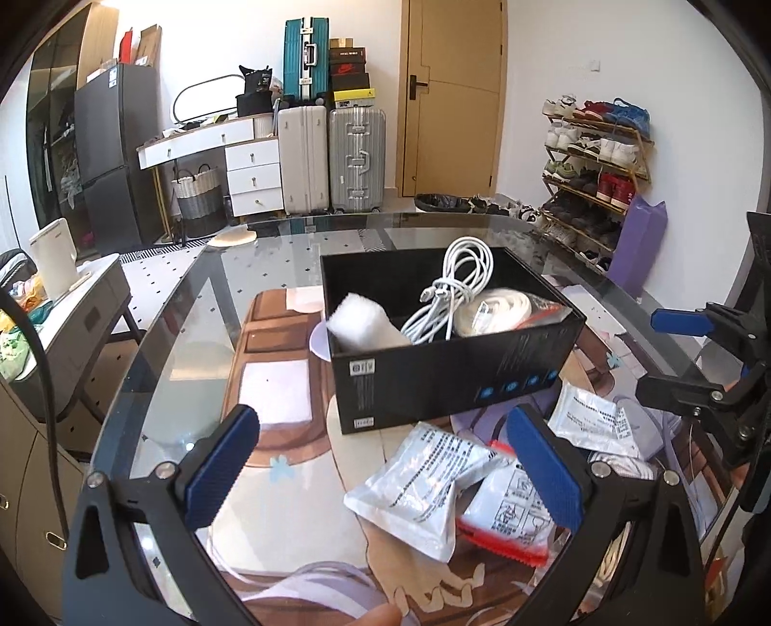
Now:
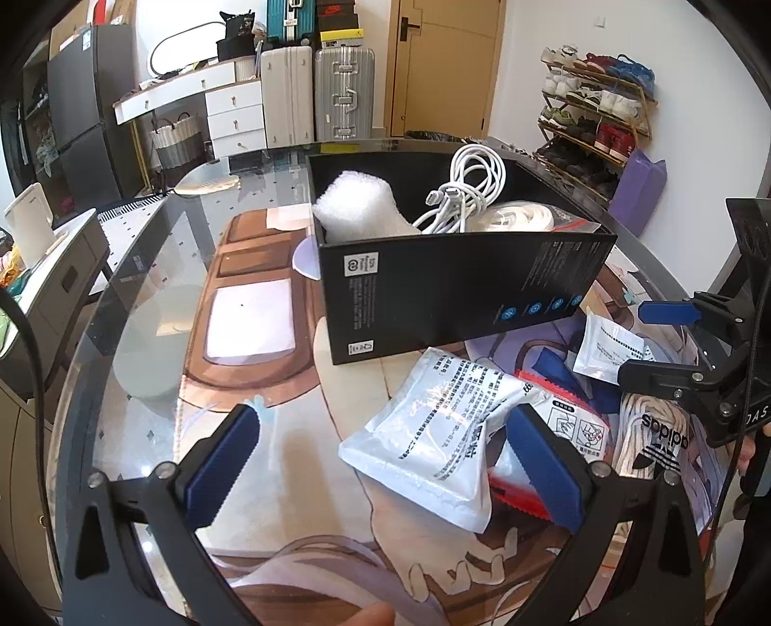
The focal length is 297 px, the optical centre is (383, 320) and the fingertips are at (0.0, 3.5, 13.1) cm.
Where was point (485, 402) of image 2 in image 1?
[459, 466]
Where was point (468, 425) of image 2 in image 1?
[444, 483]
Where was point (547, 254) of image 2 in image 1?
[516, 346]
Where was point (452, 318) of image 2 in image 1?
[437, 399]
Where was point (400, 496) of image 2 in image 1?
[389, 534]
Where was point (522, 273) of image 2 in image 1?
[495, 363]
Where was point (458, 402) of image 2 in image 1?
[438, 466]
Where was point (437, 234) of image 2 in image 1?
[420, 343]
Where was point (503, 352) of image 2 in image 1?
[483, 423]
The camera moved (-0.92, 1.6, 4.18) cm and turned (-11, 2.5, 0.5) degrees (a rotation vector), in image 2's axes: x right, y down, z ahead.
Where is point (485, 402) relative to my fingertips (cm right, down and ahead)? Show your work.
In image 1: (459, 466)
Lens distortion: significant, but it mostly cancels in the depth
Without the rotation = (459, 466) rotated by (11, -2.5, -0.5) degrees = (441, 399)
Parallax in x = 441 − 485 = -44 px
Pixels from centre = 441 − 383 = 58 px
Depth = (focal length × move right − pixels from centre × move ahead) / parallax = (297 × (-0.92) − 58 × 4.18) / (-44) = (-273.24 − 242.44) / (-44) = -515.68 / (-44) = 11.7 cm
Right of the camera ≈ 4.3 cm
Down from the camera ≈ 3.5 cm
Offset = (right, down, depth) − fingertips = (4.3, 3.5, 11.7) − (0.0, 3.5, 13.1) = (4.3, 0.0, -1.4) cm
Between the fingers? maybe
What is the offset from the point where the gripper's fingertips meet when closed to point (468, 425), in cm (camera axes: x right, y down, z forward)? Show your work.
In image 1: (444, 483)
Lens distortion: significant, but it mostly cancels in the depth
Without the rotation = (444, 483) rotated by (11, -2.5, -0.5) degrees = (427, 414)
Parallax in x = 427 − 468 = -41 px
Pixels from centre = 427 − 383 = 44 px
Depth = (focal length × move right − pixels from centre × move ahead) / parallax = (297 × (-0.92) − 44 × 4.18) / (-41) = (-273.24 − 183.92) / (-41) = -457.16 / (-41) = 11.2 cm
Right of the camera ≈ 3.4 cm
Down from the camera ≈ 4.3 cm
Offset = (right, down, depth) − fingertips = (3.4, 4.3, 11.2) − (0.0, 3.5, 13.1) = (3.4, 0.8, -1.9) cm
Between the fingers? maybe
